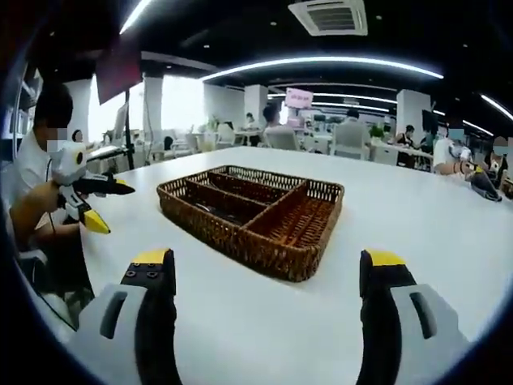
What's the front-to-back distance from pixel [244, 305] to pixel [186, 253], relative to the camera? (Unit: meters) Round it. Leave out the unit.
0.07
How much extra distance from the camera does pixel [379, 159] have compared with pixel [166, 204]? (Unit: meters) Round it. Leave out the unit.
1.64
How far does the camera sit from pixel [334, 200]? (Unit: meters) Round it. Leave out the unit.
0.37
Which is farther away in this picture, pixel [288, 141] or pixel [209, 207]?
pixel [288, 141]
